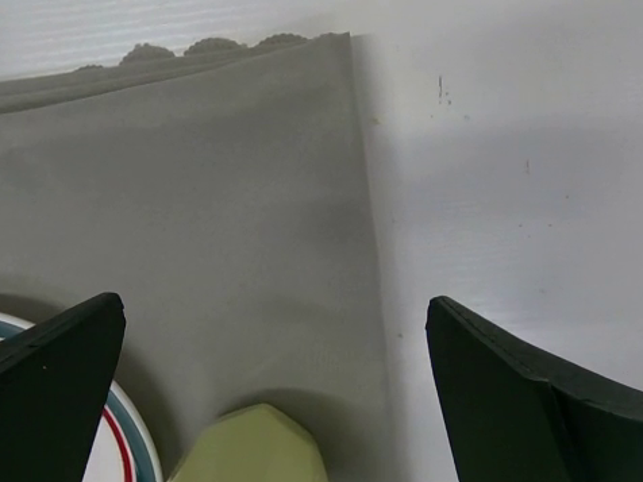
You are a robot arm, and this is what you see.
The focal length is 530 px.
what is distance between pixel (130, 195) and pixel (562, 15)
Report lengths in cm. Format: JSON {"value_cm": 21.7}
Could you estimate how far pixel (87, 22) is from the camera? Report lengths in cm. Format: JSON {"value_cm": 24.9}
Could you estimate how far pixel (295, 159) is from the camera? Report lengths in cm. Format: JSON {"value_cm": 24.6}
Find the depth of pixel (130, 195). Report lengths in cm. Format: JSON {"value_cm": 25.6}
